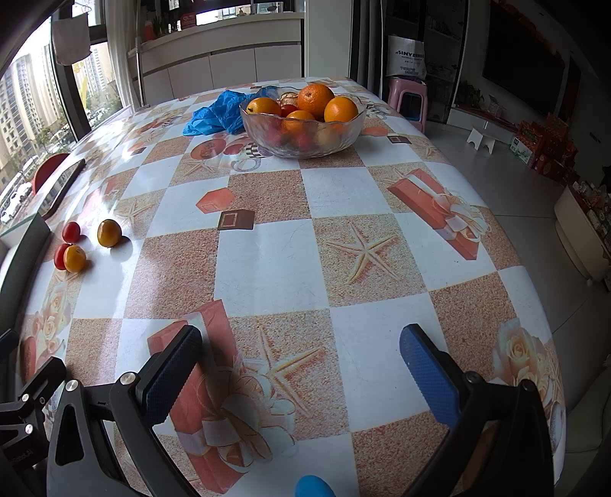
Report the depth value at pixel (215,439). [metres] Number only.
0.082
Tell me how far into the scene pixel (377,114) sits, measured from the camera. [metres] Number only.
0.281
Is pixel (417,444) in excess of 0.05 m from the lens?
yes
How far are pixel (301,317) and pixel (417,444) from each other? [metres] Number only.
0.093
